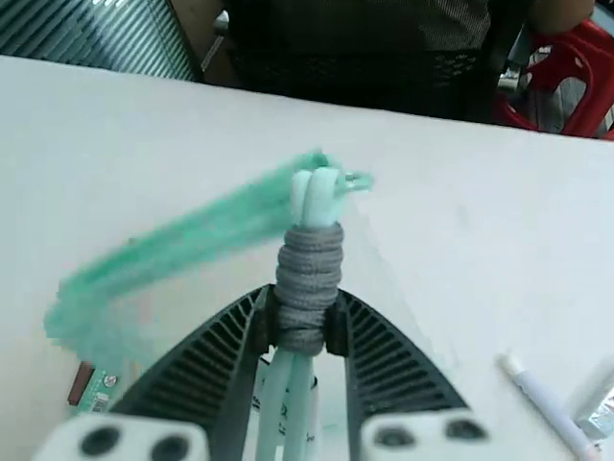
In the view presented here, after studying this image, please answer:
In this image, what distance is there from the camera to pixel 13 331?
35.5 centimetres

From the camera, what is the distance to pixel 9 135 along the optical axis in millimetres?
474

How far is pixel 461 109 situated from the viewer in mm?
737

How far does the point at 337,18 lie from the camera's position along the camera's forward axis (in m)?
0.667

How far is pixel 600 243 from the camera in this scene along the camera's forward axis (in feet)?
1.258

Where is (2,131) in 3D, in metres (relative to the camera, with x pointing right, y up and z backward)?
(-0.349, 0.111, -0.479)

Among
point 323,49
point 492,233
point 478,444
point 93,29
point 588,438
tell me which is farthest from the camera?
point 93,29

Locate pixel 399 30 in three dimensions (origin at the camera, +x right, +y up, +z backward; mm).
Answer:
(128, 308, -667)

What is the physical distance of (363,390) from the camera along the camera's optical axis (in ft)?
0.297

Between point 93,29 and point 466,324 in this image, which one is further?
point 93,29

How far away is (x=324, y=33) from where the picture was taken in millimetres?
676

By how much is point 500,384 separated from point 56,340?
1.145 ft

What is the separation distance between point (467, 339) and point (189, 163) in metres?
0.312

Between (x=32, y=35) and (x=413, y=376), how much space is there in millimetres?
1019

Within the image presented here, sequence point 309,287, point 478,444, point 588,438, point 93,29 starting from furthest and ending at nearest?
point 93,29 > point 588,438 > point 309,287 > point 478,444

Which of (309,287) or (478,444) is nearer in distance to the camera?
(478,444)

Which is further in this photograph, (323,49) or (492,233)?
(323,49)

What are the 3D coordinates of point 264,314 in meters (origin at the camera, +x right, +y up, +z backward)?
(-0.015, -0.025, -0.127)

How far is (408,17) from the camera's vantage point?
0.654 metres

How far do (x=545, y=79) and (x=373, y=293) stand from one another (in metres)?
1.349

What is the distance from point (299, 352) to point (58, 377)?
290 mm

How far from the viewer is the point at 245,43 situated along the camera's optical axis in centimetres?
74.6

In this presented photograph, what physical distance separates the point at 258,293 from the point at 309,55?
0.638 metres
